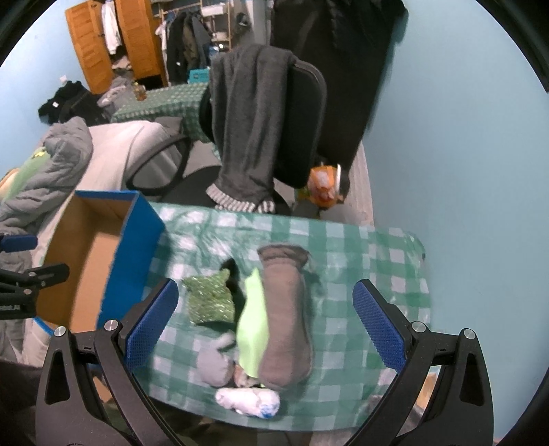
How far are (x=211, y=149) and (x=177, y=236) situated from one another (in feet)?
4.461

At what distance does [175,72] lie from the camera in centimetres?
163.7

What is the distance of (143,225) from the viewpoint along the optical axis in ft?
1.099

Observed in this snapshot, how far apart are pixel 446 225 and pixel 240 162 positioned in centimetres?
61.6

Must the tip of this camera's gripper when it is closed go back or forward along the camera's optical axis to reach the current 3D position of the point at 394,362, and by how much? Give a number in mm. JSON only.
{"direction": "back", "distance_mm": 71}

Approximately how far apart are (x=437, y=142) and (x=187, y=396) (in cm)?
71.0

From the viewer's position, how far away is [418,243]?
37.3cm

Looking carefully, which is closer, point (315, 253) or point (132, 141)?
point (315, 253)

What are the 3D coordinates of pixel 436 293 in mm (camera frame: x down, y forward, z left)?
(140, 299, -337)

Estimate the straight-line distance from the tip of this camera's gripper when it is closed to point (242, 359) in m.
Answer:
0.205

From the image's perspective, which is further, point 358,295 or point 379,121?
point 379,121

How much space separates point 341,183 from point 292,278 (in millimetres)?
999

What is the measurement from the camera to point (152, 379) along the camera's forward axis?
25.4 cm

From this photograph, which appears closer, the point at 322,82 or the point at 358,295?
the point at 358,295

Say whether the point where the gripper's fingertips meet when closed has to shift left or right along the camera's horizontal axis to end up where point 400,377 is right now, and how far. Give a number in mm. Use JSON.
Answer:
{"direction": "right", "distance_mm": 41}

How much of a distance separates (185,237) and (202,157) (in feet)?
4.298

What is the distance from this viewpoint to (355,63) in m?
0.631

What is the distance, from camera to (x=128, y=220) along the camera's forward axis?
28.9 centimetres

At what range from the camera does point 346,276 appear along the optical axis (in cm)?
35.2

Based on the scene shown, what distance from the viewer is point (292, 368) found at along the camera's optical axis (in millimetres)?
219

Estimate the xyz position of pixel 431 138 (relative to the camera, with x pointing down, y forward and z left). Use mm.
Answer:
(-203, 364, -398)

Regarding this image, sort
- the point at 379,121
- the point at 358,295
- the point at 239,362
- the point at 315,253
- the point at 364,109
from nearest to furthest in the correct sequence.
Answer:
1. the point at 358,295
2. the point at 239,362
3. the point at 315,253
4. the point at 379,121
5. the point at 364,109

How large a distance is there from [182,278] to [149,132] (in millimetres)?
1117

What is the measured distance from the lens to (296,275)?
27.8 centimetres

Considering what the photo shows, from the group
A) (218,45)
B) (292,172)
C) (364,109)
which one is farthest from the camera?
(218,45)

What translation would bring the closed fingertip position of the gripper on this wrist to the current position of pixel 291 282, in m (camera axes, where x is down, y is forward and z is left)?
(0.042, 0.139, -0.033)

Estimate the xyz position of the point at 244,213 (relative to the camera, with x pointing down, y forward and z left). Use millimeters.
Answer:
(-17, 420, 42)
